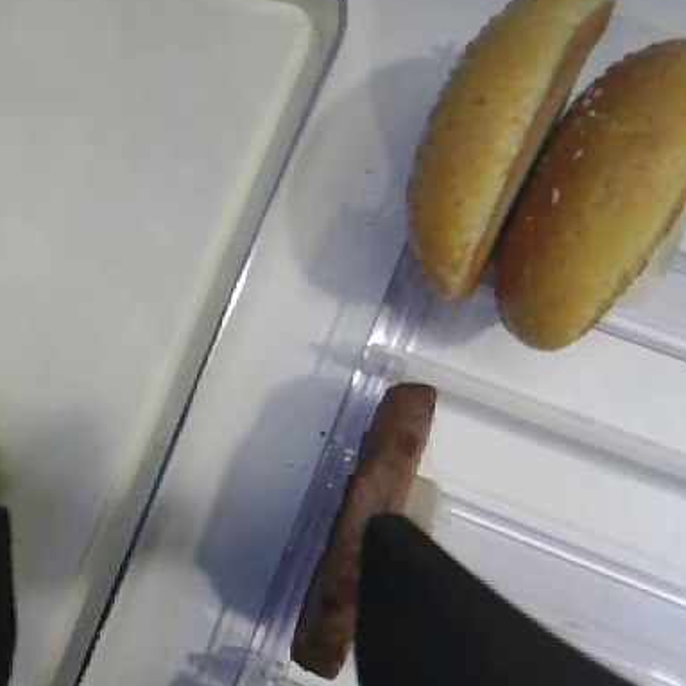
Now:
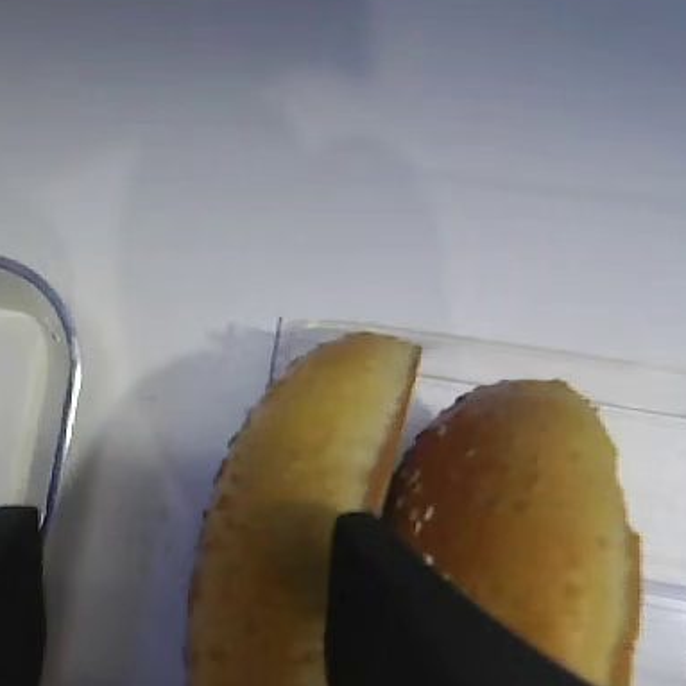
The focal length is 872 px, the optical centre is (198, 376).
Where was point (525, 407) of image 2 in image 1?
[681, 41]
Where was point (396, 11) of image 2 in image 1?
out of view
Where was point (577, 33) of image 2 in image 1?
out of view
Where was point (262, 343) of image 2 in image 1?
hidden
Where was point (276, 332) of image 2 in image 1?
hidden
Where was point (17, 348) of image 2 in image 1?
[285, 33]
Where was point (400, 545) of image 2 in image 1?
on the gripper
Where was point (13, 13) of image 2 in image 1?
out of view
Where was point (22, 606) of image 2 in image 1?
on the gripper
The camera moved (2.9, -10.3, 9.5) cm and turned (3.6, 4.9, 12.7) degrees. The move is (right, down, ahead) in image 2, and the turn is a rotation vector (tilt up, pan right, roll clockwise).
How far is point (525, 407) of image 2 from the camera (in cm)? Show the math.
Same point in image 1: (681, 41)
Lens distortion: small
Corrected for the turn = (681, 41) rotated by (-3.6, -4.9, -12.7) degrees = (505, 30)
Shift in y = 30 − 407 = -377 px
Pixels from centre = 30 − 376 = -346 px
Depth = (focal length × move down − pixels from centre × move ahead) / shift = (872 × (-10.3) − (-346) × 9.5) / (-377) = (-8981.6 − (-3287)) / (-377) = -5694.6 / (-377) = 15.1 cm
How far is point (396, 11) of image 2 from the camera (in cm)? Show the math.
Same point in image 1: out of view, so can't triangulate
Estimated depth ≈ 24.8 cm
